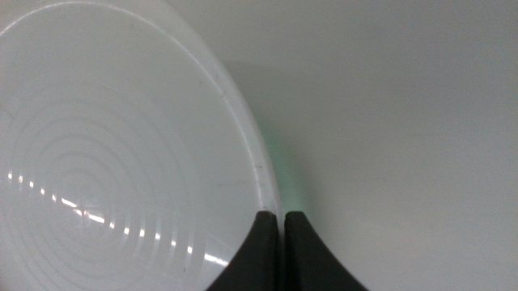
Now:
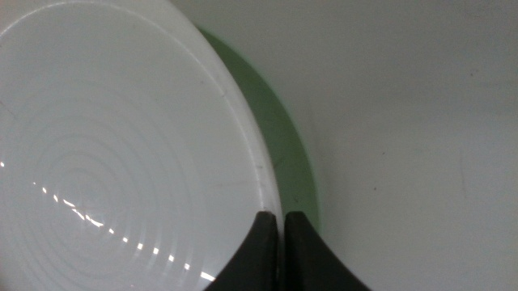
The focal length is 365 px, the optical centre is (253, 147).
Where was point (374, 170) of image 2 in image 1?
[330, 192]
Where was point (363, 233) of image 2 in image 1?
[323, 235]
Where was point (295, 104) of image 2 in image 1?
[277, 145]
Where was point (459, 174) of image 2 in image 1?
[387, 195]
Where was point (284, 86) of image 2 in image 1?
[270, 133]
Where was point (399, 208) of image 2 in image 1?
[348, 218]
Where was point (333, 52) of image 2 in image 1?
[302, 111]
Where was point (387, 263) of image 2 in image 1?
[340, 258]
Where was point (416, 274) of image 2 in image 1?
[360, 265]
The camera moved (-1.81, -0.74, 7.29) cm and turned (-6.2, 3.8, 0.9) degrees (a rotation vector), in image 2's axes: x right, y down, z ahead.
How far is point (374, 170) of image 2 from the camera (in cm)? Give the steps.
Match in image 1: (330, 192)
Lens distortion: small
With the camera's turn undone = (330, 192) rotated by (6.2, -3.8, -0.9) degrees = (305, 151)
Shift in x = 305 - 374 = -69 px
Pixels from centre = 305 - 253 = 52 px
Depth = (focal length × move right - pixels from centre × move ahead) / shift = (365 × (-1.81) - 52 × 7.29) / (-69) = (-660.65 - 379.08) / (-69) = -1039.73 / (-69) = 15.1 cm
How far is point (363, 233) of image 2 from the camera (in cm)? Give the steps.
Match in image 1: (323, 235)
Lens distortion: small
With the camera's turn undone = (323, 235) rotated by (6.2, -3.8, -0.9) degrees = (298, 193)
Shift in x = 298 - 363 = -65 px
Pixels from centre = 298 - 253 = 45 px
Depth = (focal length × move right - pixels from centre × move ahead) / shift = (365 × (-1.81) - 45 × 7.29) / (-65) = (-660.65 - 328.05) / (-65) = -988.7 / (-65) = 15.2 cm
